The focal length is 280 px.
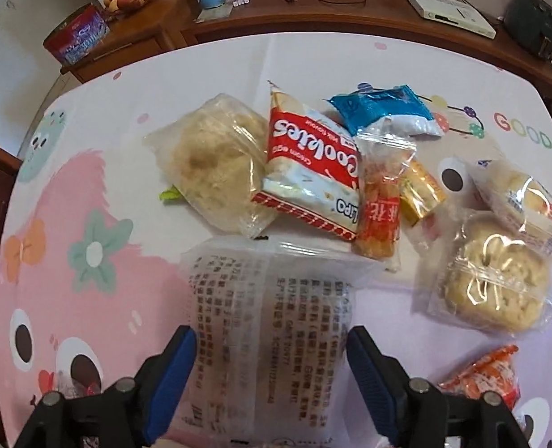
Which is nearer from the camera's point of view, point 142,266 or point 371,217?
point 371,217

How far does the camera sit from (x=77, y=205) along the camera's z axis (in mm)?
204

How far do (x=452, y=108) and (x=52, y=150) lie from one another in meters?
0.42

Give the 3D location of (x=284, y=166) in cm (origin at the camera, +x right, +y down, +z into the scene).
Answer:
(0.4, -2.6, 12.3)

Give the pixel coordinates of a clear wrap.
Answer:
[494,276]

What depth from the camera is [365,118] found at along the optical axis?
0.525 feet

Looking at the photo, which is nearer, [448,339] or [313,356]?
[313,356]

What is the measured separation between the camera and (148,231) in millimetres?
182

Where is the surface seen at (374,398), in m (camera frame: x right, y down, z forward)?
(0.034, 0.057, 0.073)

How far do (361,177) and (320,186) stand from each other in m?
0.03

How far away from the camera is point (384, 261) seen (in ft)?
0.49

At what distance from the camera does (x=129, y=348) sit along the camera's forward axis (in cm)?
15.7

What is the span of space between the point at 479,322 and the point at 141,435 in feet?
0.55

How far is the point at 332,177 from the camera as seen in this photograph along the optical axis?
0.14 meters

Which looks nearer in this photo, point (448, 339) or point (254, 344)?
point (254, 344)

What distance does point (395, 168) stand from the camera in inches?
5.81

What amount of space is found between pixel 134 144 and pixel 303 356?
0.22m

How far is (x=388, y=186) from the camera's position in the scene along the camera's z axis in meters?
0.14
